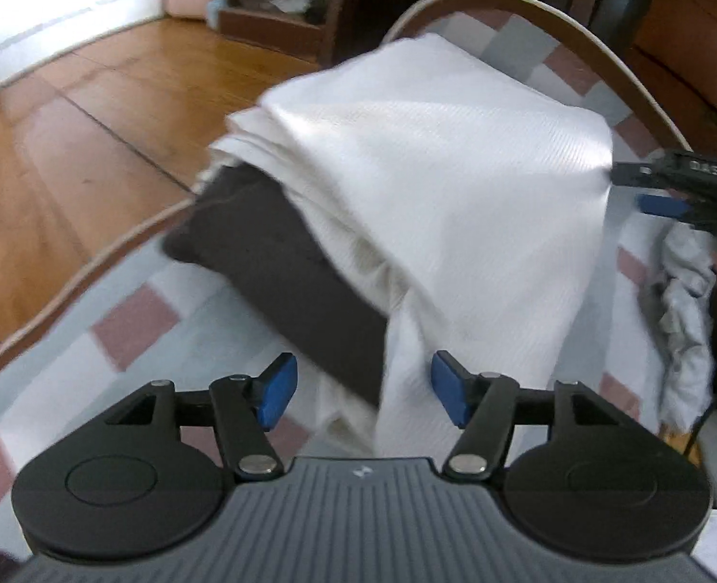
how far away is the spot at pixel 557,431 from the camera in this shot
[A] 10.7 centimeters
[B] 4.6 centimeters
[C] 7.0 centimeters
[C]
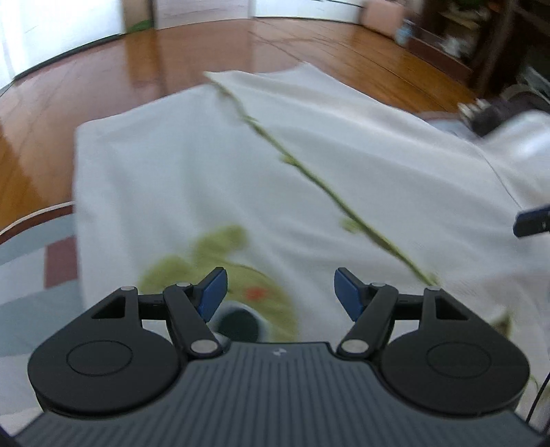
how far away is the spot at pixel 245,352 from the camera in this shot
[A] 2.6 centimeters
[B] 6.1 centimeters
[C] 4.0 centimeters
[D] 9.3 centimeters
[B]
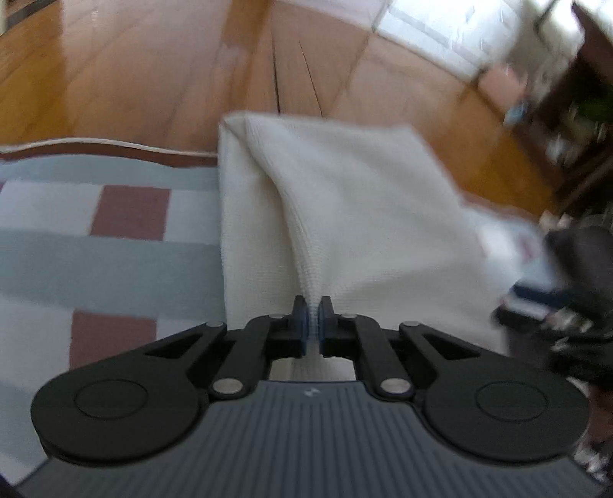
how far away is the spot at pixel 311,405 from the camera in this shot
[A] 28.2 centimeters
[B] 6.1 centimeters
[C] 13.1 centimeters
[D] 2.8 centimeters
[B]
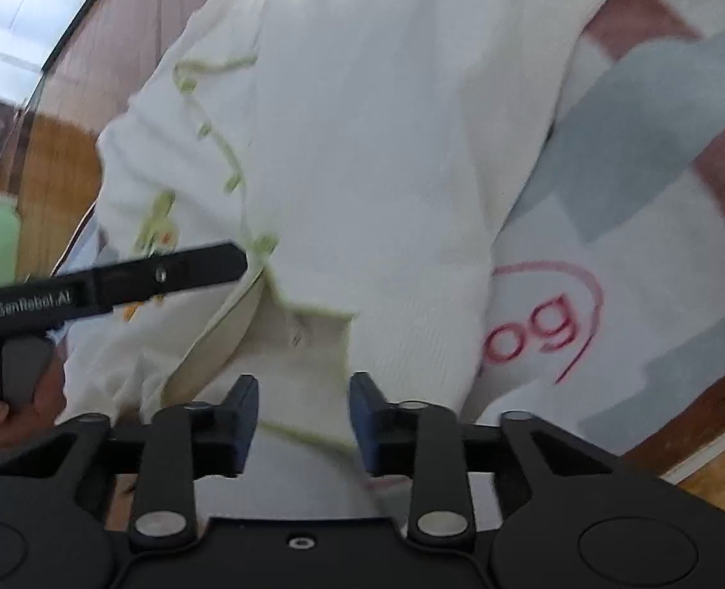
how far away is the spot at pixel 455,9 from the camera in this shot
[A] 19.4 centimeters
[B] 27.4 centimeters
[B]
